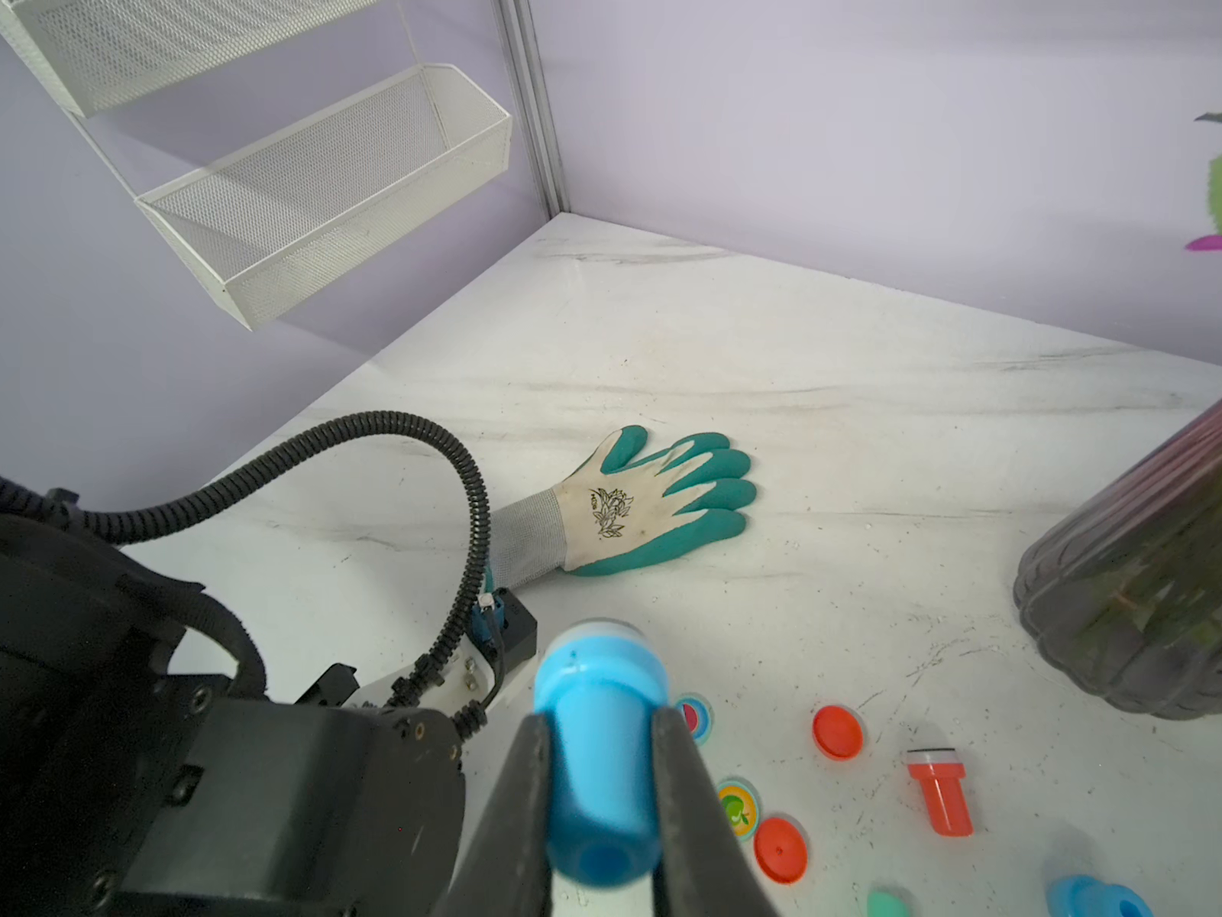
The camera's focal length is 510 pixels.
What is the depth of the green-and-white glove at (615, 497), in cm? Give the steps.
True span ≈ 11.1 cm
Edge pixels: (604, 441), (631, 569)
Span in the image = √((631 - 604)² + (569 - 441)²) = 131 px
Distance from the camera = focal length × true span / span in the image = 510 × 11.1 / 131 = 43.2 cm
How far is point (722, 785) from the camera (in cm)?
29.6
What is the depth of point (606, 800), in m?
0.072
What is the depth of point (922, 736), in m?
0.293
